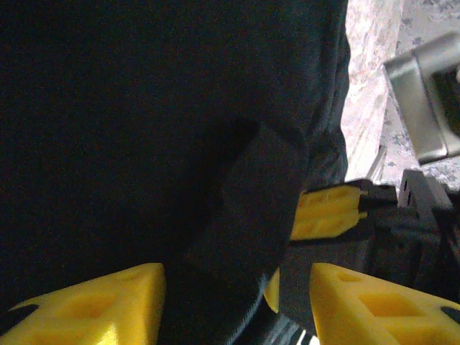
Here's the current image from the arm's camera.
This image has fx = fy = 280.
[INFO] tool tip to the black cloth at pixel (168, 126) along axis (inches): 0.8
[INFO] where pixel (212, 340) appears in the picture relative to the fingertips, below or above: below
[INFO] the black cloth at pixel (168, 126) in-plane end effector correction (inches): left 0.9, then up 1.8
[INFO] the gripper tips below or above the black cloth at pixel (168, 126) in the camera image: below
